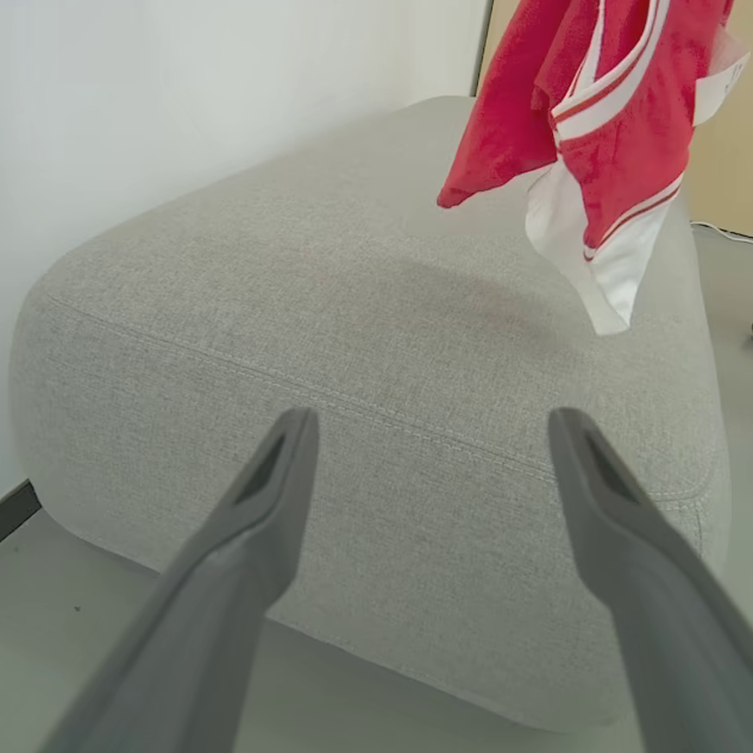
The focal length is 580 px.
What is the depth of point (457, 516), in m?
0.345
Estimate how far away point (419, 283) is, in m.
0.429
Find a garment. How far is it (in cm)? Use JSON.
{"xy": [617, 63], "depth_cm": 26.2}
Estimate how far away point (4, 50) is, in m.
0.416
